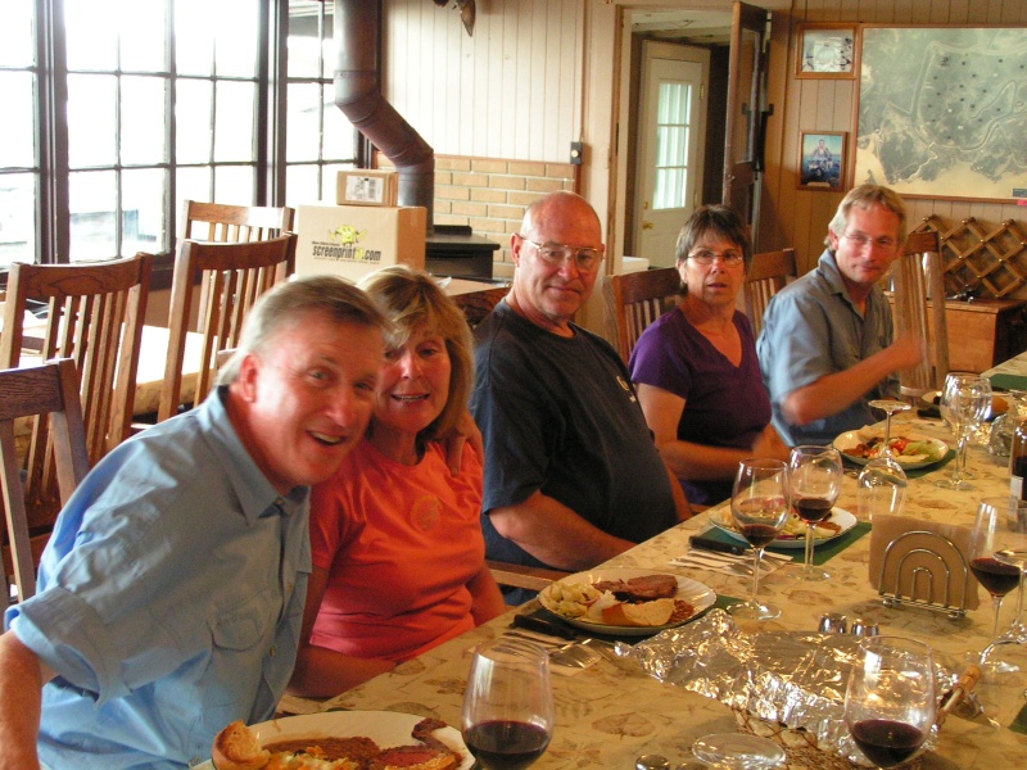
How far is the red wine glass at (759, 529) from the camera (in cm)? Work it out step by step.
Endpoints: (759, 459), (759, 620)
True size: about 24.0 cm
Size in the image = 620 - 459 = 161 px
Focal length: about 1660 px
Distance from the camera = focal length * true size / size in the image = 1660 * 24.0 / 161 = 247.5 cm
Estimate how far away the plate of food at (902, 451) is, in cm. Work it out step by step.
Endpoints: (833, 443), (948, 454)
True size: about 25.6 cm
Size in the image = sqrt((948 - 833)^2 + (454 - 443)^2) = 116 px
Distance from the camera = focal length * true size / size in the image = 1660 * 25.6 / 116 = 366.3 cm
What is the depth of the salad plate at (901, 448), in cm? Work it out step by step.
Endpoints: (833, 443), (947, 454)
True size: about 25.5 cm
Size in the image = sqrt((947 - 833)^2 + (454 - 443)^2) = 115 px
Distance from the camera = focal length * true size / size in the image = 1660 * 25.5 / 115 = 368.1 cm
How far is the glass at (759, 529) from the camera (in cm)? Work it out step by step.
Endpoints: (759, 458), (759, 620)
True size: about 24.0 cm
Size in the image = 620 - 458 = 162 px
Distance from the camera = focal length * true size / size in the image = 1660 * 24.0 / 162 = 245.9 cm
